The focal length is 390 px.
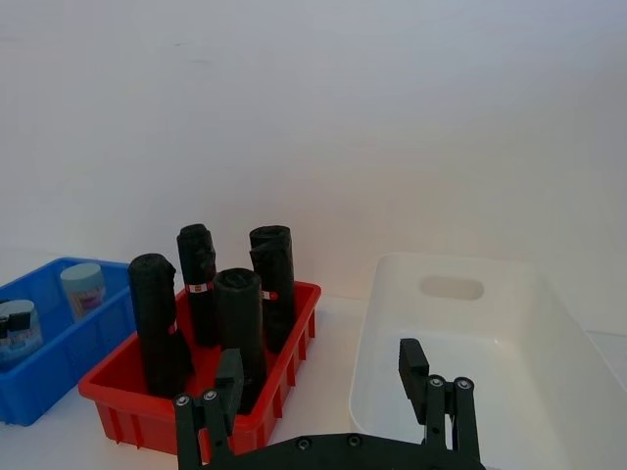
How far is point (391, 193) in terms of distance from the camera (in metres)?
0.537

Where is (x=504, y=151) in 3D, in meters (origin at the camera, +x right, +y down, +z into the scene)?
(0.239, -0.105, 0.477)

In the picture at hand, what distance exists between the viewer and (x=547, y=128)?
0.455 m

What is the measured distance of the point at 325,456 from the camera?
0.105 meters

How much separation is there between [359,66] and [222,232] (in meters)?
0.334

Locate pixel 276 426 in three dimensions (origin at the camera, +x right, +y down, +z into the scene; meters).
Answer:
(-0.036, 0.197, 0.395)

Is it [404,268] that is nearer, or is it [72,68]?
[404,268]

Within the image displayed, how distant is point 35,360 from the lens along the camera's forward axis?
385mm

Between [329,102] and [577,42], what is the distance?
11.24 inches

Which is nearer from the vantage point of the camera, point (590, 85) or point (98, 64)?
point (590, 85)

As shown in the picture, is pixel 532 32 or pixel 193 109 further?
pixel 193 109

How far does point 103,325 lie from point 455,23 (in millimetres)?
553

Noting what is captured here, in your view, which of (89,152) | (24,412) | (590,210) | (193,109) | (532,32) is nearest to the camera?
(24,412)

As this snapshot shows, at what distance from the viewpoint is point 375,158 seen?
52.6cm

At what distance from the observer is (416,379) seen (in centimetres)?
14.6

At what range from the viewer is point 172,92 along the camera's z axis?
22.65 inches

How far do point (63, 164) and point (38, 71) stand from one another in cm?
15.1

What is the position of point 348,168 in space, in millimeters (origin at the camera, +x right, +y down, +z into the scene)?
(51, -93, 542)

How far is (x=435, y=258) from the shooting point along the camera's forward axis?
487 mm

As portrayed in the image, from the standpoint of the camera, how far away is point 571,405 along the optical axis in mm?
341

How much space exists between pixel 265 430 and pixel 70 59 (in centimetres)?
62.0

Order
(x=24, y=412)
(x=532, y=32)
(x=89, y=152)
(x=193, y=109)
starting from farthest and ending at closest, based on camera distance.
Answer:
1. (x=89, y=152)
2. (x=193, y=109)
3. (x=532, y=32)
4. (x=24, y=412)

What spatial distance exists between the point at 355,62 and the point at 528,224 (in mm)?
308
